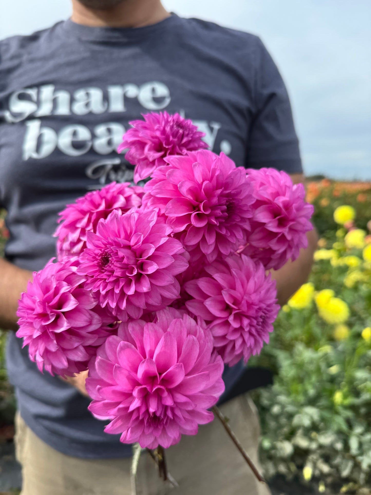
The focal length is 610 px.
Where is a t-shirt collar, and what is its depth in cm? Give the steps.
Location: (117, 31)
Edge pixels: (66, 33), (177, 23)
Size in pixels = √((177 − 66)² + (33 − 23)²) = 111 px
Real size ≈ 18.4 cm
Depth = focal length × real size ÷ size in pixels = 610 × 18.4 ÷ 111 = 101.1 cm
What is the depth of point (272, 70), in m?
1.029
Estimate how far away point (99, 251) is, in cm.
54.7
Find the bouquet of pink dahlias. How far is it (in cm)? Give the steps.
Location: (165, 283)
Edge pixels: (96, 417), (227, 157)
Size in pixels = √((227 − 96)² + (417 − 157)²) = 291 px
Real size ≈ 26.7 cm
Depth = focal length × real size ÷ size in pixels = 610 × 26.7 ÷ 291 = 56.0 cm
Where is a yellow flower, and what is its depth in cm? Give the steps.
Location: (331, 307)
Edge pixels: (317, 292), (345, 321)
Size in pixels = √((345 − 317)² + (321 − 292)²) = 40 px
Real size ≈ 10.9 cm
Depth = focal length × real size ÷ size in pixels = 610 × 10.9 ÷ 40 = 166.2 cm
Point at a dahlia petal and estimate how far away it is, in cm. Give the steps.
Location: (165, 353)
Edge pixels: (161, 372), (169, 333)
Size in pixels = √((169 − 161)² + (372 − 333)²) = 40 px
Real size ≈ 3.6 cm
Depth = focal length × real size ÷ size in pixels = 610 × 3.6 ÷ 40 = 54.9 cm
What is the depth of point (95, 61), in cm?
99.2
